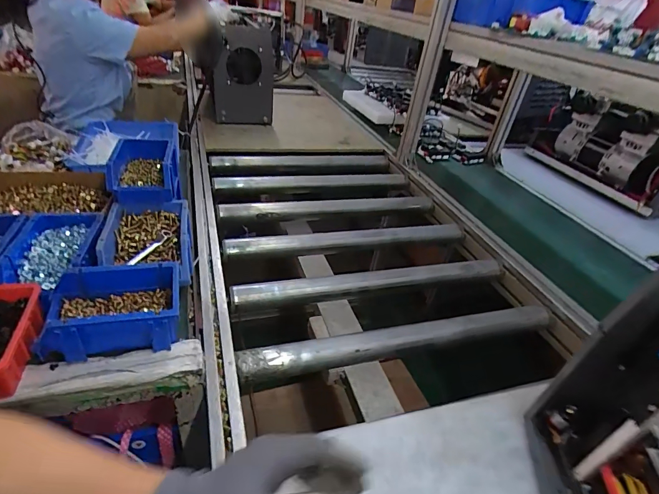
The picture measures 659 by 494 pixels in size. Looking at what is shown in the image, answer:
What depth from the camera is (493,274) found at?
0.829m

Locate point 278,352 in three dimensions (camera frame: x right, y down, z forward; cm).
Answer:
(-7.7, 15.7, 55.4)

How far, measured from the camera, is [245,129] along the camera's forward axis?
1326 millimetres

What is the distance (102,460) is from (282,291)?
1.332 feet

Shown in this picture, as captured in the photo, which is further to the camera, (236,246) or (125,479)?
(236,246)

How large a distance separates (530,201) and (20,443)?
1261mm

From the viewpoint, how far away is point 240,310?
4.595 feet

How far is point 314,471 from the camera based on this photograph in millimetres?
304

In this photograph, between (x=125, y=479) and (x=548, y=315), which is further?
(x=548, y=315)

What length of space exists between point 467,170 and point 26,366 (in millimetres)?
1248

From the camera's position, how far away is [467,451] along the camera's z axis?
18.06 inches

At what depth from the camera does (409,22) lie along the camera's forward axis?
4.433 feet

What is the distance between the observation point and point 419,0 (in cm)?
119.7

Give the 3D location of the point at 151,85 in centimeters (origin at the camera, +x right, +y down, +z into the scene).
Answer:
(-77.8, -70.7, 163.2)

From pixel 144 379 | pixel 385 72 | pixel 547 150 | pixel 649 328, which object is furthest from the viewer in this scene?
pixel 385 72

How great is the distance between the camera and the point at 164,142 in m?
0.740

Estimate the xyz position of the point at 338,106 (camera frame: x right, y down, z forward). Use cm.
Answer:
(4.2, -65.2, 174.8)

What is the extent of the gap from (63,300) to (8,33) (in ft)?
5.673

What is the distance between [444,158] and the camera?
4.207ft

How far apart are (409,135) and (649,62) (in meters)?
0.616

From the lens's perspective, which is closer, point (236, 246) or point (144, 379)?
point (144, 379)

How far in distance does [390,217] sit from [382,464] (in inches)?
28.54

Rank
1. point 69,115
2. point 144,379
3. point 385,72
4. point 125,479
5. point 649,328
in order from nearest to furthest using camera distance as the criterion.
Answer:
point 125,479 → point 649,328 → point 144,379 → point 69,115 → point 385,72
